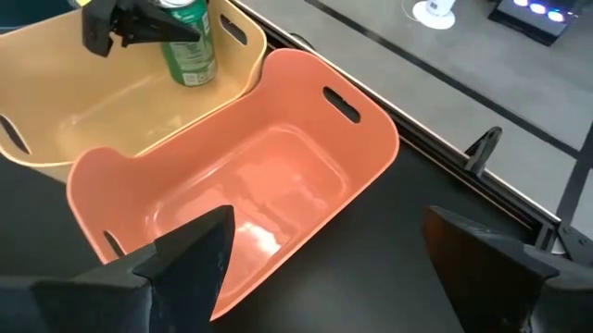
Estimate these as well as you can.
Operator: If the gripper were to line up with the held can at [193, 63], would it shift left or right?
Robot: My answer: left.
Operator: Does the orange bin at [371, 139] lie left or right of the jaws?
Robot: That's right.
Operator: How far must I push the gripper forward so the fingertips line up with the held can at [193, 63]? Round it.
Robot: Around 0.31 m to go.
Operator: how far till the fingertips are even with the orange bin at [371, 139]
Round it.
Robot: Approx. 0.22 m.
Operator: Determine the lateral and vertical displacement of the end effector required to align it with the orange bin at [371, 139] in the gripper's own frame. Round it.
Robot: Go 0.06 m to the right and 0.03 m down.
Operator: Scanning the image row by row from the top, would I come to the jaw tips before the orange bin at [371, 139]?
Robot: No.
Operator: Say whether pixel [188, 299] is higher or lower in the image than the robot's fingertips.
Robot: Pixel [188, 299] is lower in the image.
